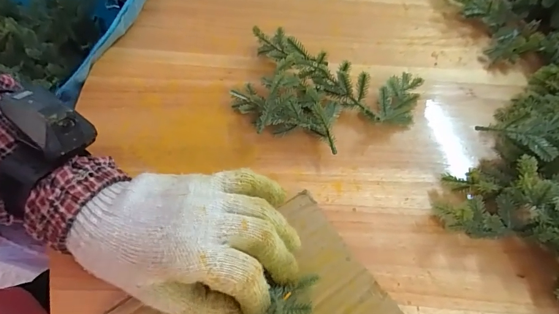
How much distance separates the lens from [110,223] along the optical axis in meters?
0.217

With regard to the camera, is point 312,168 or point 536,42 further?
point 536,42

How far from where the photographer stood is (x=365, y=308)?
254 mm

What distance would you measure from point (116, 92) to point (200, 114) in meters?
0.089

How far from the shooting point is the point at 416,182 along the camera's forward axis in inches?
12.71

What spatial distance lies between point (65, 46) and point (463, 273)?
54.9cm

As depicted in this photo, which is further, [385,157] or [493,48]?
[493,48]

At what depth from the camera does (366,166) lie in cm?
32.7

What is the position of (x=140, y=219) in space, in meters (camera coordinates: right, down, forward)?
(-0.083, 0.038, 0.215)

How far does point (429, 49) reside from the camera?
0.424 m

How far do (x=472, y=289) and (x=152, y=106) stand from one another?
32.2 centimetres

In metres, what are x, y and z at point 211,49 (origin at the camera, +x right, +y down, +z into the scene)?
(-0.075, -0.119, 0.397)

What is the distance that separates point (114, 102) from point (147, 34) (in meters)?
0.104

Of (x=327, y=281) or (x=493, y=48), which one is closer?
(x=327, y=281)

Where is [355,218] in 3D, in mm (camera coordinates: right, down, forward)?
(63, 51, 299)

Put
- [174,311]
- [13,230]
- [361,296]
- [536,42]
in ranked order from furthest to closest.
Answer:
1. [13,230]
2. [536,42]
3. [361,296]
4. [174,311]

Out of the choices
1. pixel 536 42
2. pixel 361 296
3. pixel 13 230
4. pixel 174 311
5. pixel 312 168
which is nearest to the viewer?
pixel 174 311

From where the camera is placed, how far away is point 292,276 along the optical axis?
0.803 feet

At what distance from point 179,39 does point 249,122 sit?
145mm

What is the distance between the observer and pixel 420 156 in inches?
13.26

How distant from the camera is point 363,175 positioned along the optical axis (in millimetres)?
322

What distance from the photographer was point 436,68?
1.332ft

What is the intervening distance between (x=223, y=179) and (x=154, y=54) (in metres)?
0.213
